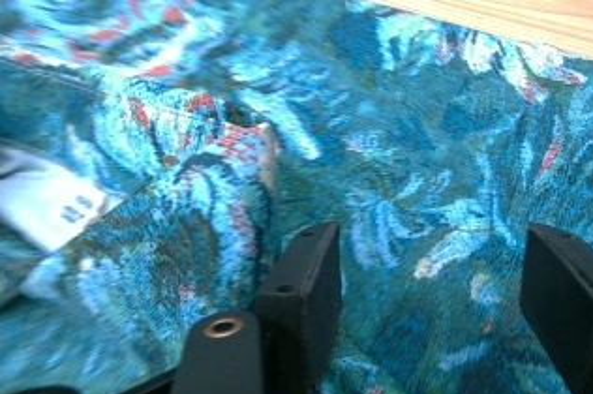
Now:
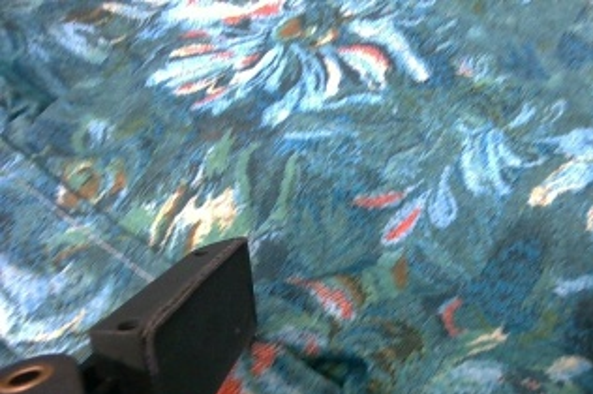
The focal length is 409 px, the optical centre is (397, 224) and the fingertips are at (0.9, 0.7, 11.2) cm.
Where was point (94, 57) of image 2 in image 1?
out of view
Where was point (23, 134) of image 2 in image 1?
out of view
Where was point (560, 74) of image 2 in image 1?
[445, 144]
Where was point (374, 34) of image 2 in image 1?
[266, 110]
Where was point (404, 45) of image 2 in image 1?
[296, 123]
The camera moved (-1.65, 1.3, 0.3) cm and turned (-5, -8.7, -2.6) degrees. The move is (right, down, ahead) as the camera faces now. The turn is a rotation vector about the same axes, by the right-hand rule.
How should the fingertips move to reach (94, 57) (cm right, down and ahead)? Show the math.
Match in image 1: out of view, so can't triangulate
Depth by eye ≈ 18.1 cm
Right of the camera = (x − centre x) × depth / focal length = (94 − 397) × 18.1 / 409 = -13.4 cm
Down from the camera = (y − centre y) × depth / focal length = (57 − 224) × 18.1 / 409 = -7.4 cm
From the fingertips = (right, down, depth) − fingertips = (-13.4, -7.4, 18.1) − (0.9, 0.7, 11.2) = (-14.3, -8.1, 6.9) cm
Between the fingers? no
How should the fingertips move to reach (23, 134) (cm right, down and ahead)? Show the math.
Match in image 1: out of view, so can't triangulate
Depth by eye ≈ 16.1 cm
Right of the camera = (x − centre x) × depth / focal length = (23 − 397) × 16.1 / 409 = -14.7 cm
Down from the camera = (y − centre y) × depth / focal length = (134 − 224) × 16.1 / 409 = -3.5 cm
From the fingertips = (right, down, depth) − fingertips = (-14.7, -3.5, 16.1) − (0.9, 0.7, 11.2) = (-15.6, -4.2, 4.9) cm
Between the fingers? no
